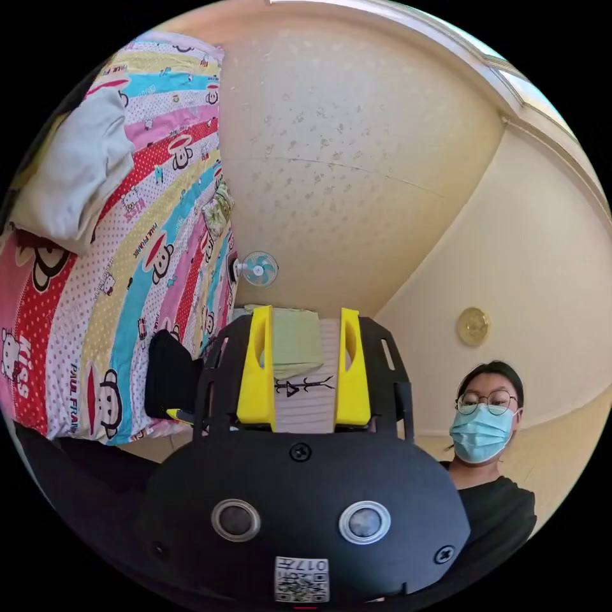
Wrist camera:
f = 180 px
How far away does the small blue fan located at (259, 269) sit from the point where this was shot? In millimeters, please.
1889 millimeters
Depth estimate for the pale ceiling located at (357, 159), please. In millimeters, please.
1221 millimeters
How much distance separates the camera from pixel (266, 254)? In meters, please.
1.841 meters
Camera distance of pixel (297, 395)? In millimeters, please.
2862 millimeters
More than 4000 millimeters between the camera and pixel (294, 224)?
no
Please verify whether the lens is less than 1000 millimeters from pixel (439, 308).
no
